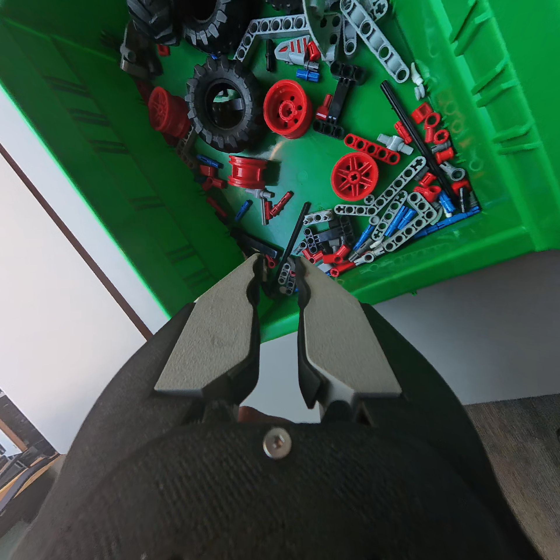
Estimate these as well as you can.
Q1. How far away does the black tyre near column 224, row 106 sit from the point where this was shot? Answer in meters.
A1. That's 0.187 m.

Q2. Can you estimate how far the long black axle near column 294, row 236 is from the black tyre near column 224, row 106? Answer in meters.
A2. Somewhere around 0.117 m.

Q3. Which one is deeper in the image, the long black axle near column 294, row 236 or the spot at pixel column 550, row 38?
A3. That's the long black axle near column 294, row 236.

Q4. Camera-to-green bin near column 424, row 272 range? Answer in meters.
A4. Somewhere near 0.140 m.

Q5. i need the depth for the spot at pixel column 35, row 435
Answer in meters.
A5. 1.874 m or so.

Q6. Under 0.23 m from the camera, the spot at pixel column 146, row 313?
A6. no

